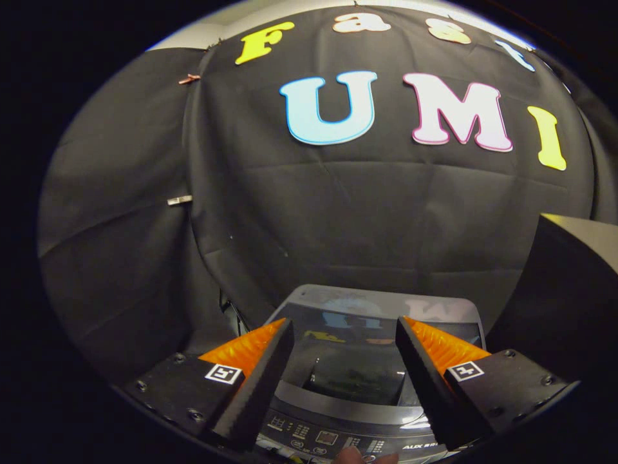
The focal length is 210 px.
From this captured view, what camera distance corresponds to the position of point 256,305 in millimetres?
706

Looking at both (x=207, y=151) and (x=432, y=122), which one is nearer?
(x=432, y=122)

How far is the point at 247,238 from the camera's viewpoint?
0.62 metres

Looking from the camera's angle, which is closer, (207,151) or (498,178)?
(498,178)

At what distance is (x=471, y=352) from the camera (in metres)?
0.07

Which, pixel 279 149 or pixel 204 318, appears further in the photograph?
pixel 204 318

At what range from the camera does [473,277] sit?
386 millimetres

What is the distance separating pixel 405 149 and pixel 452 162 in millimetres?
106

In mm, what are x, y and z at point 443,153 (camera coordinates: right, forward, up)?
(271, 349, 197)

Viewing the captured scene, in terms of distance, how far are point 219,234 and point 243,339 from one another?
2.103 ft

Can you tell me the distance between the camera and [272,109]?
45.8 cm

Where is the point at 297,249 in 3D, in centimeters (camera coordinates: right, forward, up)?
(-2.9, 52.0, -5.0)

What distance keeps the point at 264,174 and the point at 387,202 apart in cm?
30.8

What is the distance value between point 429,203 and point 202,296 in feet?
2.92

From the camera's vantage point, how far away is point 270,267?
0.60 meters

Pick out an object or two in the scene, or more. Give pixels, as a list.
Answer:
- control panel [340,441]
- washing machine [373,303]

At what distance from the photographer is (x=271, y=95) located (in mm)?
445

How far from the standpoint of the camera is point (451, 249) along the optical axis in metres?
0.39
